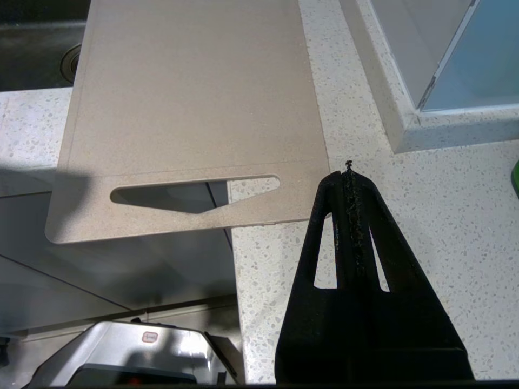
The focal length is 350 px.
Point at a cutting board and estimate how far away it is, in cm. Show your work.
Pixel: (194, 108)
Endpoints: (67, 121), (319, 121)
Size in the image = 319 − 67 = 252 px
Physical size ≈ 25.3 cm
Depth = focal length × physical size / size in the image = 350 × 25.3 / 252 = 35.1 cm
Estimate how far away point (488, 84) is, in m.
0.313
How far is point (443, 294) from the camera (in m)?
0.299
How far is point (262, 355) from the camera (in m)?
0.268
